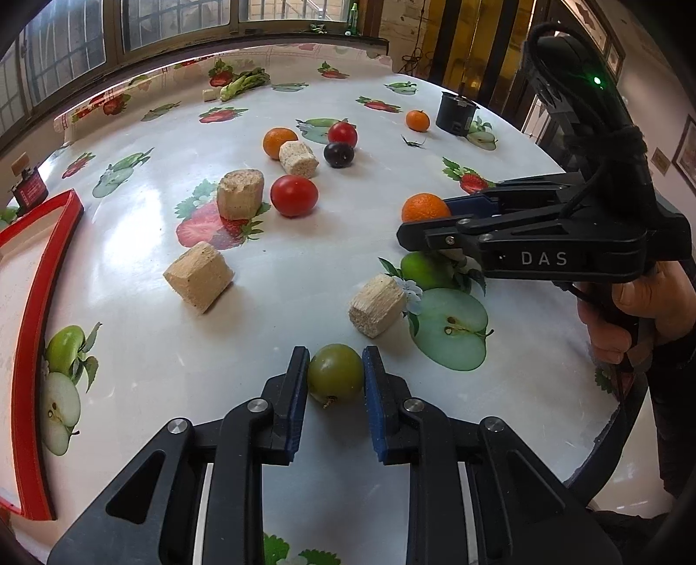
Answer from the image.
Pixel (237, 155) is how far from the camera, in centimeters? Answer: ~23.9 cm
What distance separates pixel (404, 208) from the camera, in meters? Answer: ~0.172 m
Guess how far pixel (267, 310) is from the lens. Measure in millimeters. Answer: ~145 mm
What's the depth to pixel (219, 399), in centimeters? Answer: ~11.2 cm
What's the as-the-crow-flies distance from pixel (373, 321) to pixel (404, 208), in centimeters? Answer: ~8.5 cm
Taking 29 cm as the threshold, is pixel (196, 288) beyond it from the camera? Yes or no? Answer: no
